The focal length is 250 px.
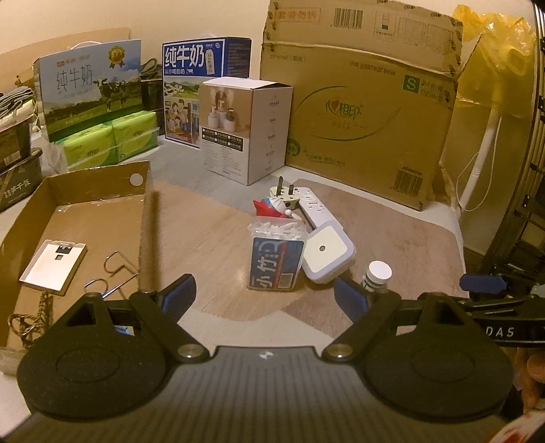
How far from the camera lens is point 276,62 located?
1.496 feet

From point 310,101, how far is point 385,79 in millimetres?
157

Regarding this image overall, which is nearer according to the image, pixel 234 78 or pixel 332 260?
pixel 332 260

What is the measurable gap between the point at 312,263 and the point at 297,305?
52mm

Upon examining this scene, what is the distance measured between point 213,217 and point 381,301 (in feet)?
1.064

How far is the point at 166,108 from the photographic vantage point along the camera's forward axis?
605mm

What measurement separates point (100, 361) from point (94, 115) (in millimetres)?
616

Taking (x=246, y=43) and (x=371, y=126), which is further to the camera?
(x=246, y=43)

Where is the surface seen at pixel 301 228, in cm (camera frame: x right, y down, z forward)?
(3.5, 1.3, 24.8)

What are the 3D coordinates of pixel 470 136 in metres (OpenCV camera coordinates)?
(0.753, -0.291, 0.674)

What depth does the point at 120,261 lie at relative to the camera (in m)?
0.286

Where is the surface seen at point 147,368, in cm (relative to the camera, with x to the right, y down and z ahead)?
(-2.9, 3.7, 4.9)

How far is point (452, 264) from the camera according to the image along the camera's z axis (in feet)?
1.068

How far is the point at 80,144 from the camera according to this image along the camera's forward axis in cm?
41.1

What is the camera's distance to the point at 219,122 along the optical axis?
440mm

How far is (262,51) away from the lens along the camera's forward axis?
0.460m

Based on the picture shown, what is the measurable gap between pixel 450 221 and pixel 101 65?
0.840 m

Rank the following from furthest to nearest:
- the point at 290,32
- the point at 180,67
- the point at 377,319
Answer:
1. the point at 180,67
2. the point at 290,32
3. the point at 377,319

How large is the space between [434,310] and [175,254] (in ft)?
0.986

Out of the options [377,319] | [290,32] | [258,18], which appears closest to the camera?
[377,319]

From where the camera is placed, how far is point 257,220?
0.249 metres

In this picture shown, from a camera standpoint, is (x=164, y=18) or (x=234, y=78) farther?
(x=164, y=18)

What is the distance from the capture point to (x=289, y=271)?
25.9cm
